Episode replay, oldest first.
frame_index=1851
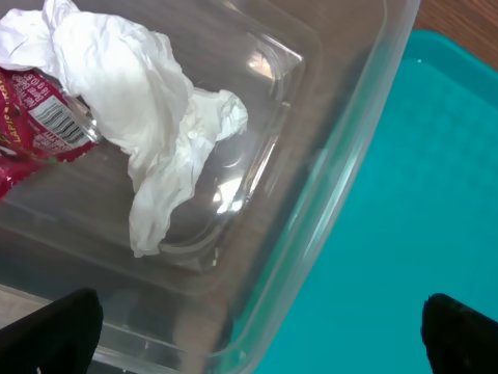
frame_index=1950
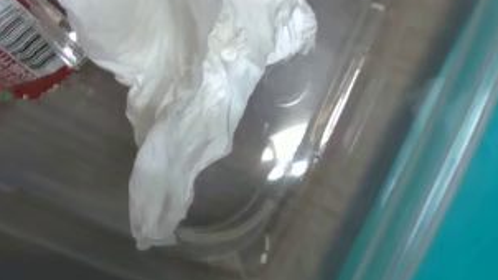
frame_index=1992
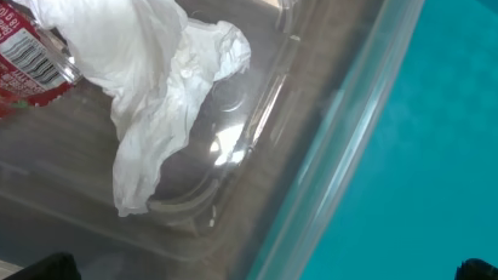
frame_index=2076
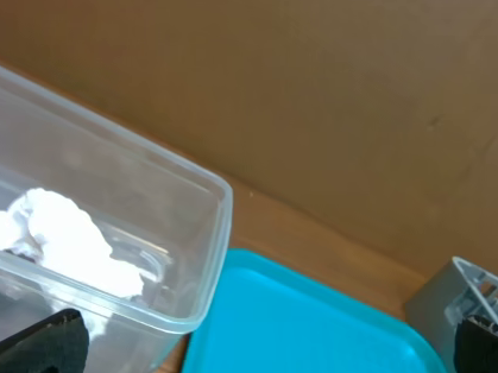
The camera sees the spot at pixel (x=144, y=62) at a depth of twenty-three inches.
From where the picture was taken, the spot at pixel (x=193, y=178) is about fourteen inches away.
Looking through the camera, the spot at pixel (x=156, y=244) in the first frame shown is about seven inches away.
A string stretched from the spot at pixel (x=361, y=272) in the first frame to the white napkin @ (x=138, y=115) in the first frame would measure seven inches.
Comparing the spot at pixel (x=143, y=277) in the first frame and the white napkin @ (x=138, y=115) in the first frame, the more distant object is the spot at pixel (x=143, y=277) in the first frame.
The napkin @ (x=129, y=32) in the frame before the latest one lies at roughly six inches from the camera.
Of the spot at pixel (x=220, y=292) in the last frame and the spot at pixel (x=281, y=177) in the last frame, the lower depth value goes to the spot at pixel (x=220, y=292) in the last frame.
